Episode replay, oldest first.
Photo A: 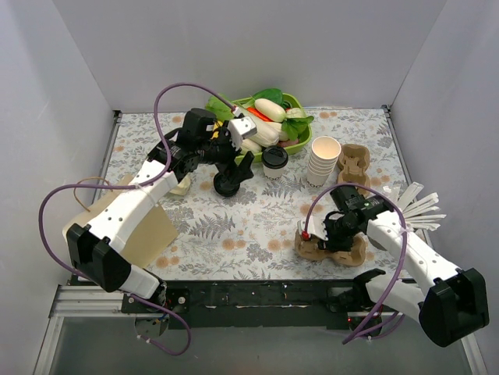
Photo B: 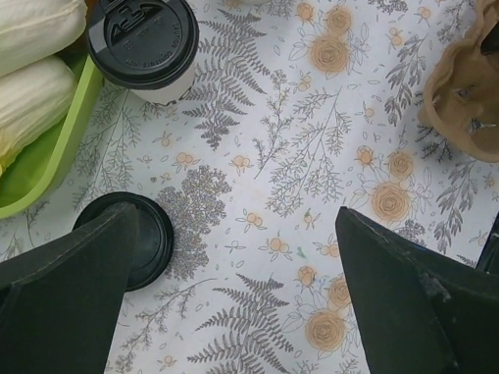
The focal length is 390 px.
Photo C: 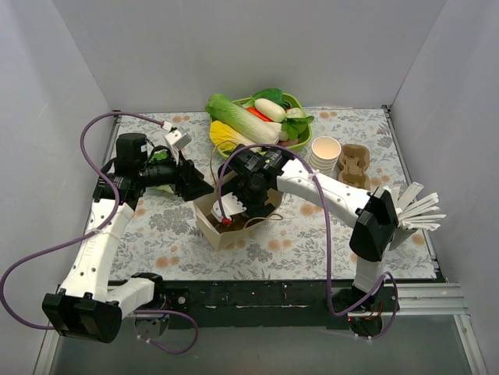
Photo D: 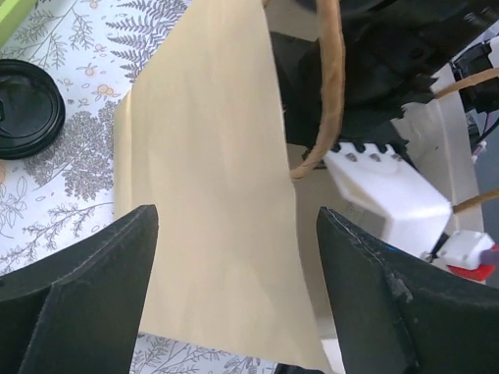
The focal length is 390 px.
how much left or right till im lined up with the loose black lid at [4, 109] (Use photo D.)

22.0 centimetres to the left.

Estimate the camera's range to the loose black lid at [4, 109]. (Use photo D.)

35.5 centimetres.

